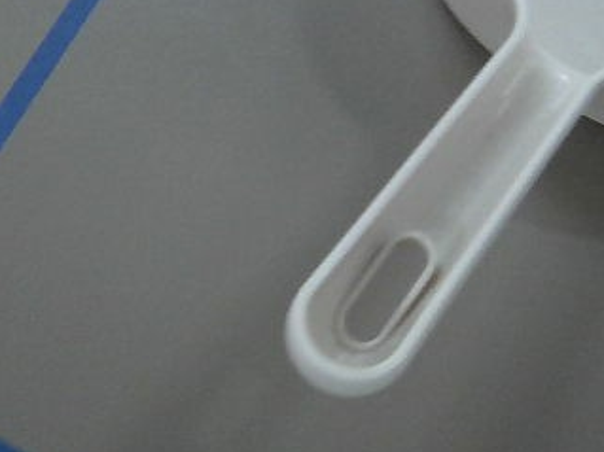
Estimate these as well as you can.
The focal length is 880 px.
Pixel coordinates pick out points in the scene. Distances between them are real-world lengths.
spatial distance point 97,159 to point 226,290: 6.7 cm
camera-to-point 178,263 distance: 30.6 cm
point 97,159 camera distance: 31.7 cm
